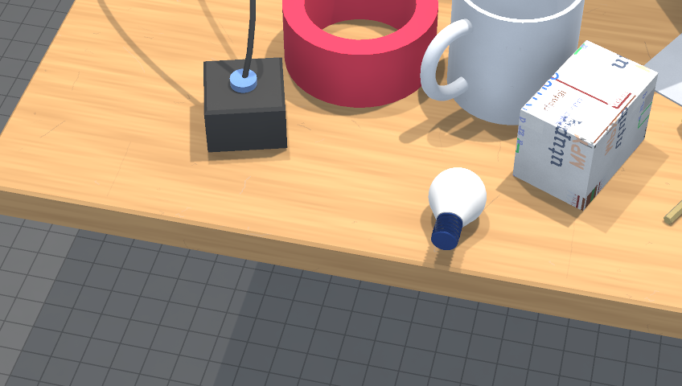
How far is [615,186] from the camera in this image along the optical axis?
0.944m

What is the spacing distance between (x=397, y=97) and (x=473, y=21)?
9.0 cm

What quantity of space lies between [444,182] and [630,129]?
130 millimetres

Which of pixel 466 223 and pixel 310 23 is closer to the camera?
pixel 466 223

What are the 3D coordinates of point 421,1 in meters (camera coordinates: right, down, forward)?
(0.054, -0.130, 0.994)

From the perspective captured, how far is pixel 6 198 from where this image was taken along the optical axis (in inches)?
37.45

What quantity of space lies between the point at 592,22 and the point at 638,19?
3.3 centimetres

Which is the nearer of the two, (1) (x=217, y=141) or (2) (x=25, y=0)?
(1) (x=217, y=141)

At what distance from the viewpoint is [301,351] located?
6.168 feet

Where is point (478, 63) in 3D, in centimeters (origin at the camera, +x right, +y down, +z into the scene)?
(8.9, -8.4, 95.3)

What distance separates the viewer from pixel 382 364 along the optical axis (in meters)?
1.865

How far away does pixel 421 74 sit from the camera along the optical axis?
94.1 cm

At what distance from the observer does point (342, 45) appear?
0.965 meters

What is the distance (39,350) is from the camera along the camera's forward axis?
6.177 feet

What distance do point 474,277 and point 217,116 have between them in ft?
0.636

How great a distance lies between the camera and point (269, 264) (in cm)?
197.6

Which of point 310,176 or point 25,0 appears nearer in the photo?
point 310,176
